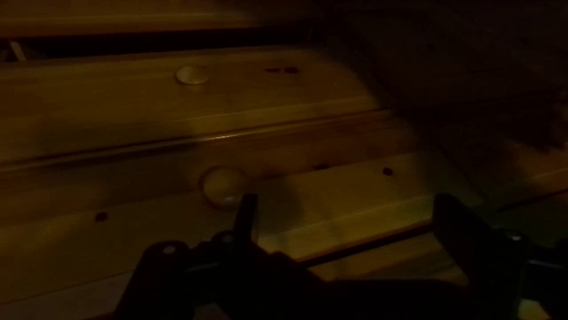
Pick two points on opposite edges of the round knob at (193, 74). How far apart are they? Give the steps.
True size ≈ 4.1 cm
Opposite edges: (176, 78), (205, 72)
Size in the image = √((205 - 176)² + (78 - 72)²) = 30 px
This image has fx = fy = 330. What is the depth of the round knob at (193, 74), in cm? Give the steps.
Depth = focal length × true size / size in the image = 330 × 4.1 / 30 = 45.1 cm
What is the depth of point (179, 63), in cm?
47.8
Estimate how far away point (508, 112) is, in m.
0.471
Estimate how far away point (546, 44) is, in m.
0.676
